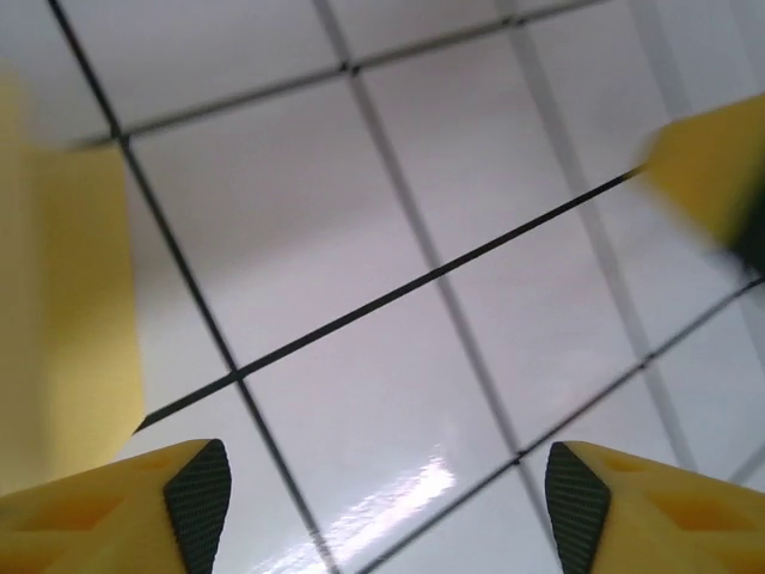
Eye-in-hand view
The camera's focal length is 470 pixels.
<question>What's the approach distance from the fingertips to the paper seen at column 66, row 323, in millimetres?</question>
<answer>The paper seen at column 66, row 323 is 73 millimetres ahead.</answer>
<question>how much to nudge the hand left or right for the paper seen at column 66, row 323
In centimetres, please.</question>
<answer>It's 11.3 centimetres left.</answer>
